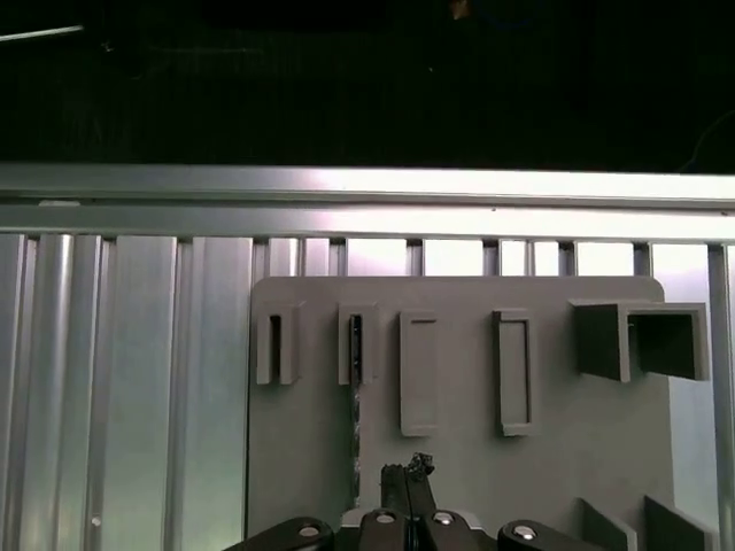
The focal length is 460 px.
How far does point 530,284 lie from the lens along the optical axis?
22.8 centimetres

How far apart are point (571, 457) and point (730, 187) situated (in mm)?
166

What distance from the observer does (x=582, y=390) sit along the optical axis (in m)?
0.23

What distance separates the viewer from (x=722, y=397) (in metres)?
0.23

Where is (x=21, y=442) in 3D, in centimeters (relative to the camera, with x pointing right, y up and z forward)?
(-17.1, -8.0, 22.4)

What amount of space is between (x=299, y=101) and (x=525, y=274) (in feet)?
2.98

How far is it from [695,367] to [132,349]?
259mm

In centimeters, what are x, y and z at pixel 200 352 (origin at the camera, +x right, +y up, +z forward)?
(-8.3, -3.6, 22.7)

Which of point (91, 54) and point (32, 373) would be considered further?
point (91, 54)

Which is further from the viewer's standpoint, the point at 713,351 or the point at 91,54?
the point at 91,54

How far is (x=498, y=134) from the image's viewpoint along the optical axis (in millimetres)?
1026

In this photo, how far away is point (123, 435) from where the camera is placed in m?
0.23

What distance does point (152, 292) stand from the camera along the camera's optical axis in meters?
0.23

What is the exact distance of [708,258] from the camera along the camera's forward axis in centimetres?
24.0

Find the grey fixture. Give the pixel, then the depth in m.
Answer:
(563,460), 0.222 m

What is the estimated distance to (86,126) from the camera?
100.9 centimetres

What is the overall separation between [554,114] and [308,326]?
3.331 ft
